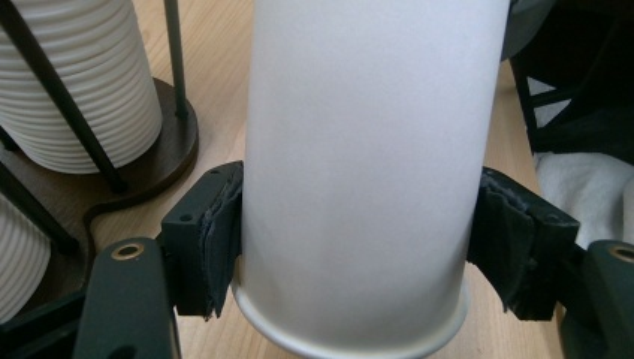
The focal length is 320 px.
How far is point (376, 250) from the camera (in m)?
0.069
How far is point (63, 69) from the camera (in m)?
0.129
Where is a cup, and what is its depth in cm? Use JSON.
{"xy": [367, 163], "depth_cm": 6.5}
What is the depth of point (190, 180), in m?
0.203
